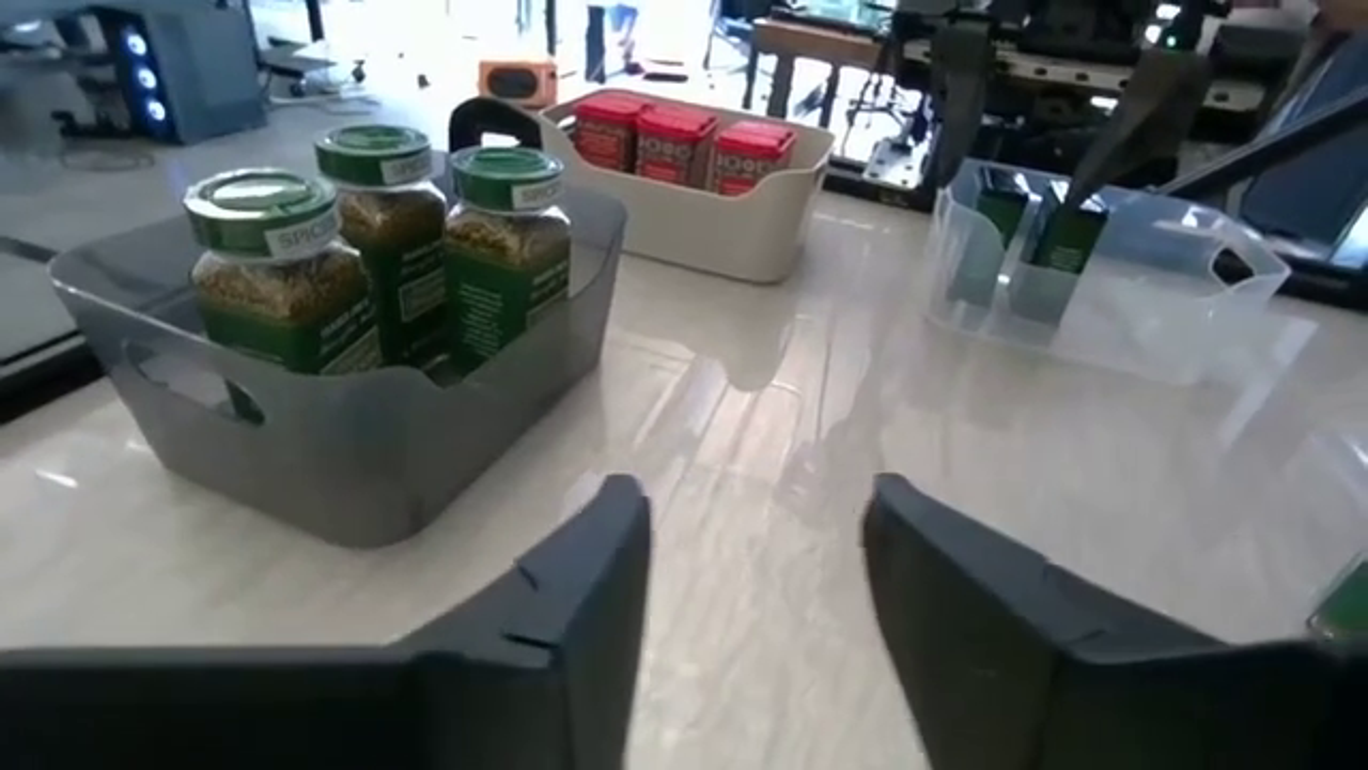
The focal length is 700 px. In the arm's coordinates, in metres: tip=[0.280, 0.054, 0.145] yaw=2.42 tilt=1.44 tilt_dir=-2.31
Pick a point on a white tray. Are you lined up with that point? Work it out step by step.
White tray: at (695, 204)
Where the gripper would land if lowered vertically: below the picture
Gap right in the picture ~ 0.001 m
Gap up in the picture ~ 0.446 m
Picture right, in the arm's axes = (cos(yaw), sin(yaw)) = (cos(2.42), sin(2.42)) = (-0.751, 0.661)
Picture up, in the arm's axes = (-sin(yaw), cos(yaw)) = (-0.661, -0.751)
Move = gap right * picture right + gap up * picture up = 0.001 * (-0.751, 0.661) + 0.446 * (-0.661, -0.751) = (-0.296, -0.334) m
Goal = tip + move = (0.280, 0.054) + (-0.296, -0.334) = (-0.016, -0.280) m
Length of the move = sqrt((-0.296)**2 + (-0.334)**2) = 0.446 m
Lined up (within 0.02 m)? 0.446 >= 0.02, so no
